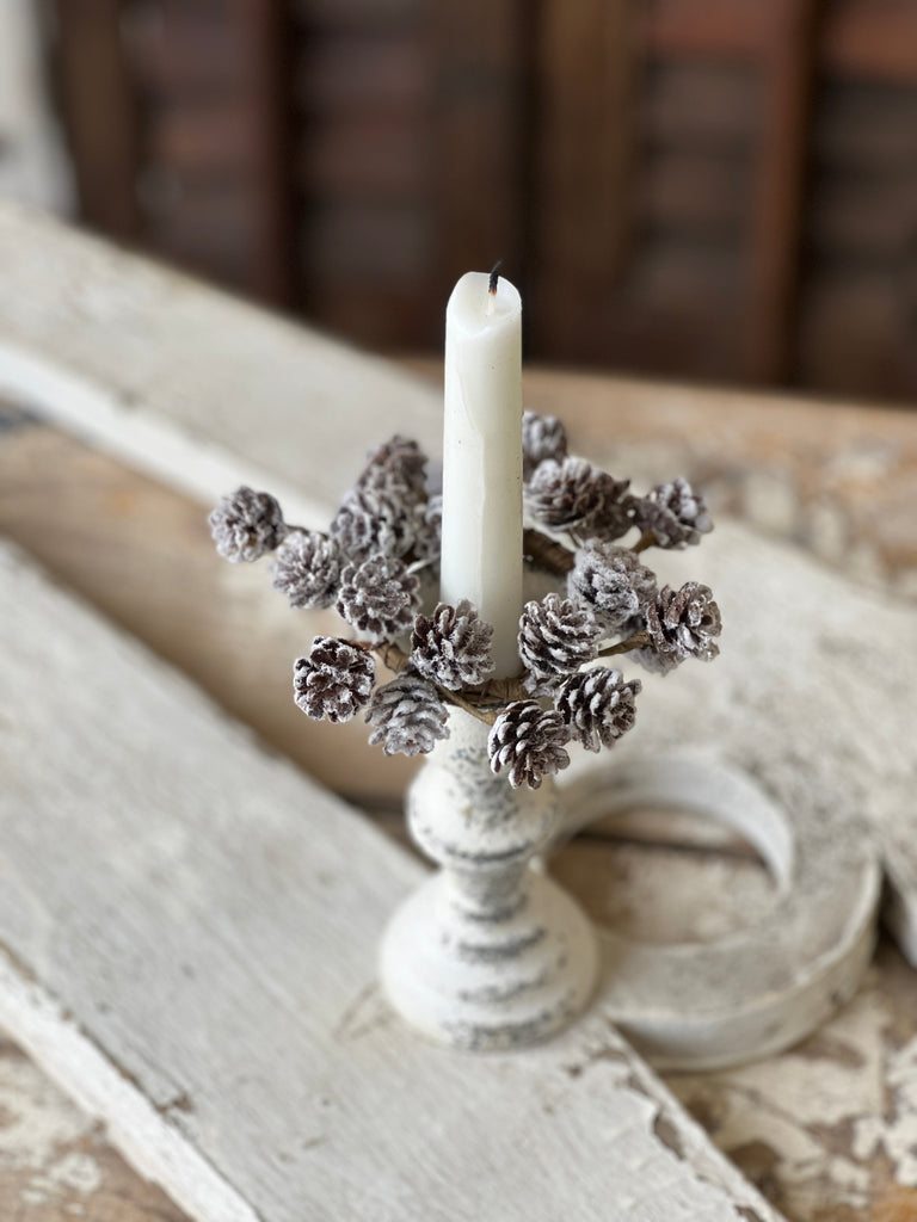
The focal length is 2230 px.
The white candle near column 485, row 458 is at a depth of 61.6 centimeters.
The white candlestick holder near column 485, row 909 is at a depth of 71.1 centimeters.
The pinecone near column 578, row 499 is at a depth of 65.9 centimeters.
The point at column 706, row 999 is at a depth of 72.3 centimeters.
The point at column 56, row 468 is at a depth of 105.1 centimeters.
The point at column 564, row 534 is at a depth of 68.6 centimeters.
